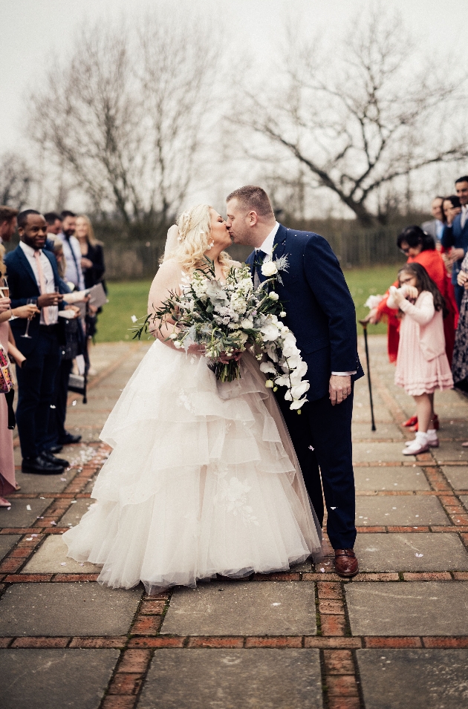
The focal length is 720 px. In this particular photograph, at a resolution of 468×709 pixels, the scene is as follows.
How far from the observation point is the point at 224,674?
2969 millimetres

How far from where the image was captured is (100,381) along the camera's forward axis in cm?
968

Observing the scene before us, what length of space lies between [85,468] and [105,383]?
11.8 ft

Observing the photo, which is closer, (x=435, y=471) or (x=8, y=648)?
(x=8, y=648)

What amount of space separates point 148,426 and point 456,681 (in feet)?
6.41

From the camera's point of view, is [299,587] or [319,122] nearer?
[299,587]

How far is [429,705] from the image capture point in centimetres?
270

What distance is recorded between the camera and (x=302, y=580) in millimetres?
3816

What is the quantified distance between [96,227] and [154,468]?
97.6ft

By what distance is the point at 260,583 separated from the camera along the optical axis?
381 cm

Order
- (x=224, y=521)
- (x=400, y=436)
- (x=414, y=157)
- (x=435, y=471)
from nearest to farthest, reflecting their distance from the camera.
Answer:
(x=224, y=521), (x=435, y=471), (x=400, y=436), (x=414, y=157)

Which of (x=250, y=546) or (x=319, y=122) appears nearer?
(x=250, y=546)

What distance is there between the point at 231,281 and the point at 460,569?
6.41ft

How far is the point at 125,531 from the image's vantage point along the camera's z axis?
154 inches

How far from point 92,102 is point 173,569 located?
2913cm

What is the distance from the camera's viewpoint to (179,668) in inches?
119

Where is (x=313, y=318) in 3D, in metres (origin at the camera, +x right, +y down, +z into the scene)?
(0.42, -0.19, 3.81)

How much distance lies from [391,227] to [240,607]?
1109 inches

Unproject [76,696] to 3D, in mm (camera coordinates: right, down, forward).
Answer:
(-620, 1352, 2852)

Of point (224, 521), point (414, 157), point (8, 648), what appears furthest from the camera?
point (414, 157)

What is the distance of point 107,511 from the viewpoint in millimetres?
4160

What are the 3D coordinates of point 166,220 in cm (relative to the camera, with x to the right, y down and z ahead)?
(-301, -592, 3197)

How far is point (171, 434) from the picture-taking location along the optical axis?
3.88 metres
